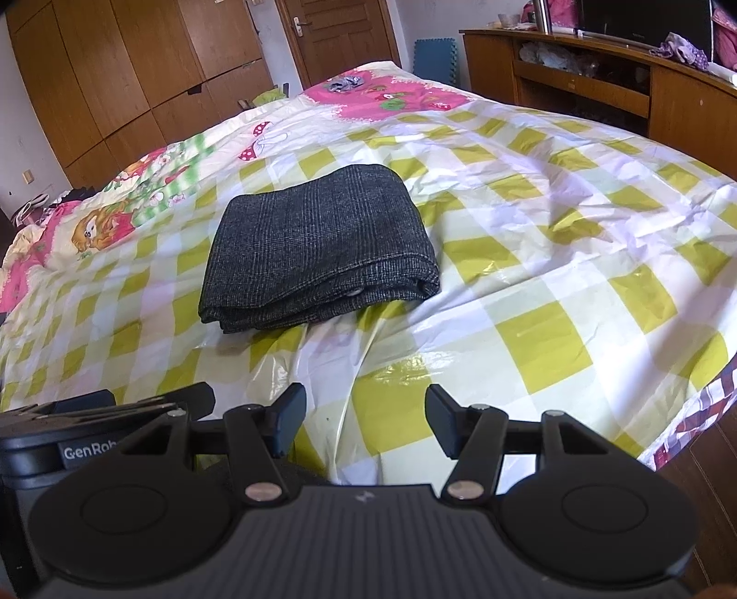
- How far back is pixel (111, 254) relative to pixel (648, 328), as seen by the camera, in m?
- 0.356m.
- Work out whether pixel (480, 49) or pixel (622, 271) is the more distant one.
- Pixel (480, 49).
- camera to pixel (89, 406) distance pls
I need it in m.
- 0.164m.
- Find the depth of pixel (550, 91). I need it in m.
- 0.985m.
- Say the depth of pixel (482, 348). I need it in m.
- 0.219m.
